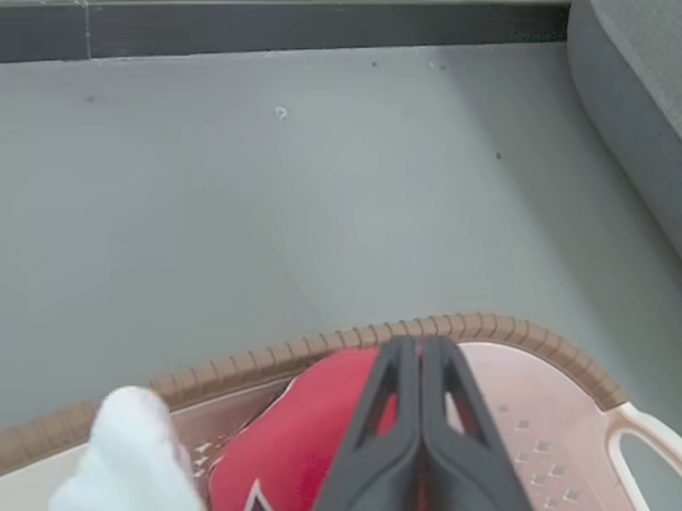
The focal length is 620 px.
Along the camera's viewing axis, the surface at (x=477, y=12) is 21.0 inches out.
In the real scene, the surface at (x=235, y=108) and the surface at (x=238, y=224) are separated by 3.6 inches, point to point.
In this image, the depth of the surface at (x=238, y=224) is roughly 15.4 inches.
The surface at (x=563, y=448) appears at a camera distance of 9.2 inches.
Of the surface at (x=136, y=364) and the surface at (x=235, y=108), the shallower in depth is the surface at (x=136, y=364).
